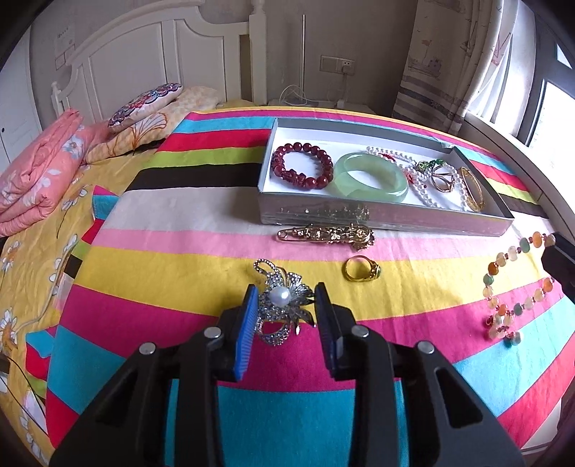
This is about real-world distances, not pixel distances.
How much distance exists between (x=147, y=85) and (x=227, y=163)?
3.742 feet

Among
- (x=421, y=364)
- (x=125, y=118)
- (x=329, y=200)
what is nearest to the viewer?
(x=421, y=364)

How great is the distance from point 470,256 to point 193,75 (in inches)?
48.46

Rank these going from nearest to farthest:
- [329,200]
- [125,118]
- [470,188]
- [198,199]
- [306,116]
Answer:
[329,200], [198,199], [470,188], [306,116], [125,118]

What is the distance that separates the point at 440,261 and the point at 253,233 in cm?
16.0

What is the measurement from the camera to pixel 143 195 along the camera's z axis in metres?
0.208

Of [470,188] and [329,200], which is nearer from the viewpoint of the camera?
[329,200]

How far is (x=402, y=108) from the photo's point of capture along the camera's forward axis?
2.356 ft

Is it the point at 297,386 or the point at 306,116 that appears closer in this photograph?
the point at 297,386

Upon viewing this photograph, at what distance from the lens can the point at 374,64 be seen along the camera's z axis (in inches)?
31.56

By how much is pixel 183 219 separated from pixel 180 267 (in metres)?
0.052

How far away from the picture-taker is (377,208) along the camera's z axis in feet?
0.516

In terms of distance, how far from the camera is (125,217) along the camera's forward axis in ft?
0.609

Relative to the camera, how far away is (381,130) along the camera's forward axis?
0.269 meters

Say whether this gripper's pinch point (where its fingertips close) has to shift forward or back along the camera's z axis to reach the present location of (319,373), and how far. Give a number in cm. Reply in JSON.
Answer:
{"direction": "back", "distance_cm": 2.3}

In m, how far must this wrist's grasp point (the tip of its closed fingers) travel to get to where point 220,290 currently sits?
0.046

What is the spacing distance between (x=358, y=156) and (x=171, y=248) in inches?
8.06

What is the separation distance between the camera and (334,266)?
0.155m

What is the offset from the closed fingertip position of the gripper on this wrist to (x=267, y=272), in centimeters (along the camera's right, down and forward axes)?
(-1.2, -1.2, 0.8)

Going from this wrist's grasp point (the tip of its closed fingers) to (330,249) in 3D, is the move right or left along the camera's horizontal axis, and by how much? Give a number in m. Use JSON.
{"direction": "right", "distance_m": 0.033}

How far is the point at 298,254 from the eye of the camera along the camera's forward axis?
16.2 centimetres

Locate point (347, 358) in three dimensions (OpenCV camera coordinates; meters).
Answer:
(0.022, 0.045, 0.070)

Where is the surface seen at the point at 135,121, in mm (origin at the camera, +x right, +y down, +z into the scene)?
(-591, -445, 629)

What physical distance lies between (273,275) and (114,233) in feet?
0.555

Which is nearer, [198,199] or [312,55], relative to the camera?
[198,199]

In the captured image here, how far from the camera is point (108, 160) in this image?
0.635 metres

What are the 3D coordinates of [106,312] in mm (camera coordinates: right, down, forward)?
(-139, 59, 120)
